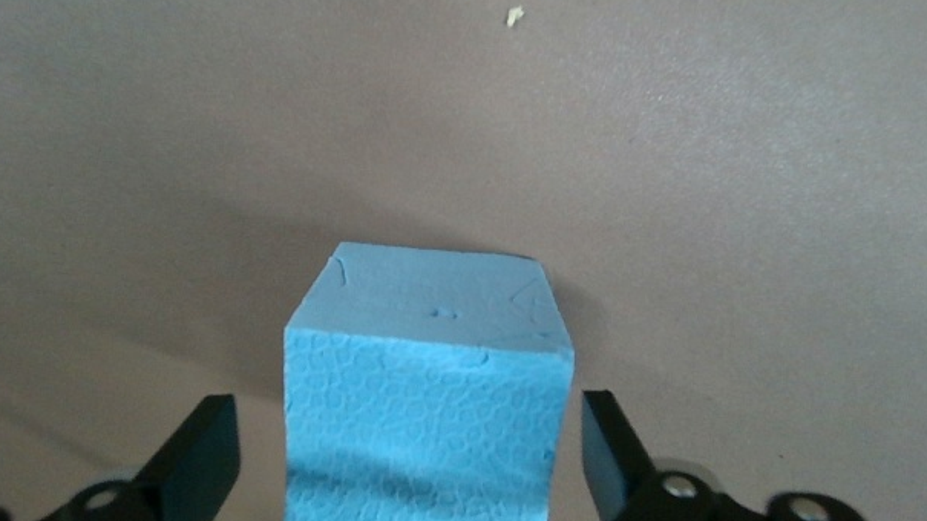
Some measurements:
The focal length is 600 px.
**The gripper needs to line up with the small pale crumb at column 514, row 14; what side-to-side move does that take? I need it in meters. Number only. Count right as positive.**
+0.03

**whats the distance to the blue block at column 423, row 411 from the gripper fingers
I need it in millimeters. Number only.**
46

